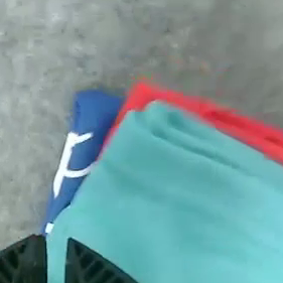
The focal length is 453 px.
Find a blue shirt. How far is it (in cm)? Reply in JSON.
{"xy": [89, 127], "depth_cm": 17.3}
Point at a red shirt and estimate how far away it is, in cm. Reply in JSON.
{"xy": [272, 141], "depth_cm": 15.0}
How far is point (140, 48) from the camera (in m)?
0.185
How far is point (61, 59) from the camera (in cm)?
18.2
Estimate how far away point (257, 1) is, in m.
0.186
